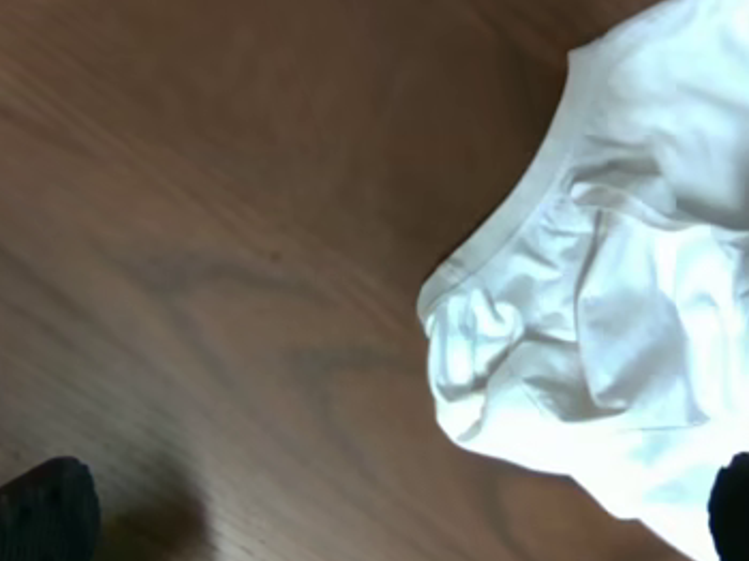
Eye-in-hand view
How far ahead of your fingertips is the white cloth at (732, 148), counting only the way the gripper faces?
34.0 centimeters.
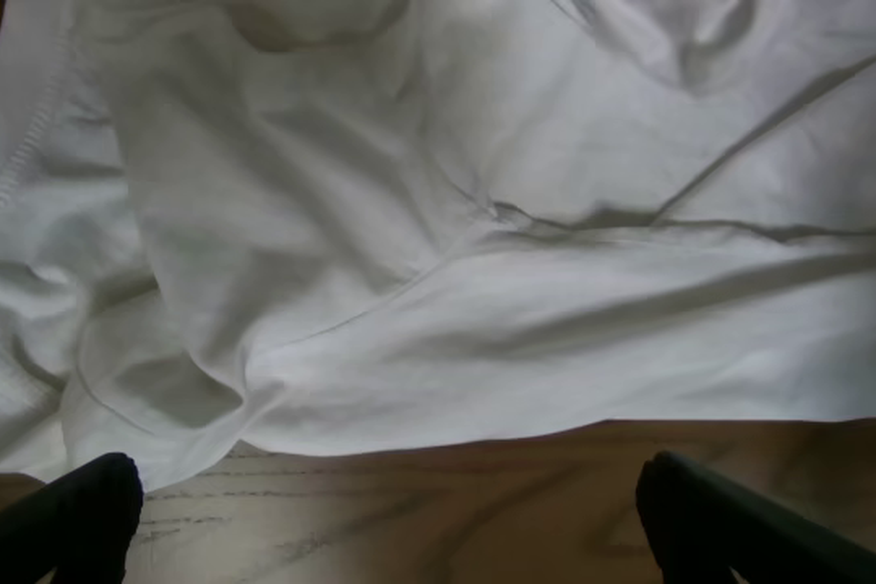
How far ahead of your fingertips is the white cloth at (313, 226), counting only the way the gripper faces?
12.4 centimeters.
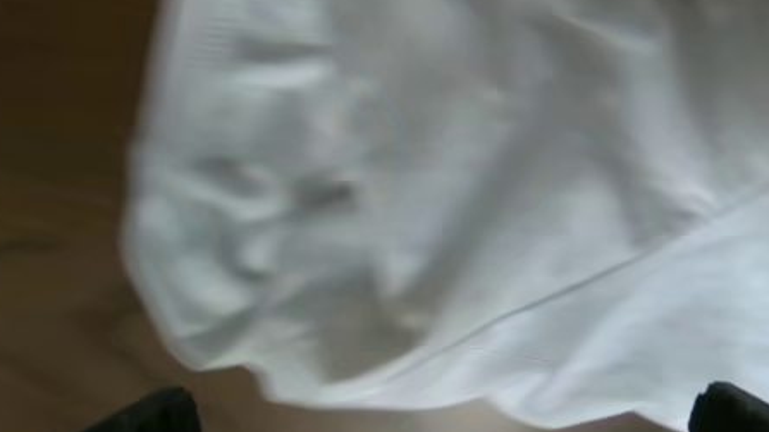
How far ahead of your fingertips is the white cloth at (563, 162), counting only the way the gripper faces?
8.4 centimeters.
